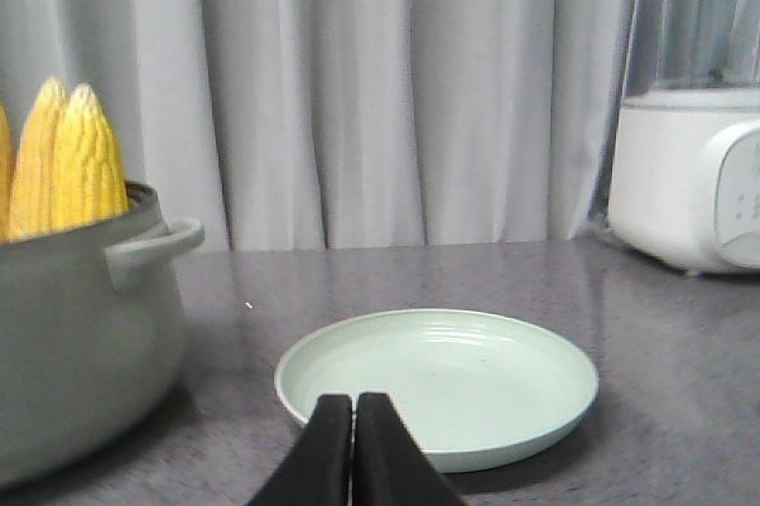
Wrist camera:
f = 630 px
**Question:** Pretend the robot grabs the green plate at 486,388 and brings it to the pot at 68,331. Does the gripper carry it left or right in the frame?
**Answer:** left

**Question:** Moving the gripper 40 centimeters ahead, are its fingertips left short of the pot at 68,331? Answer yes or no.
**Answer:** No

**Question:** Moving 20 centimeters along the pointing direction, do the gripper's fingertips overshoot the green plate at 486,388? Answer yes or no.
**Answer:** No

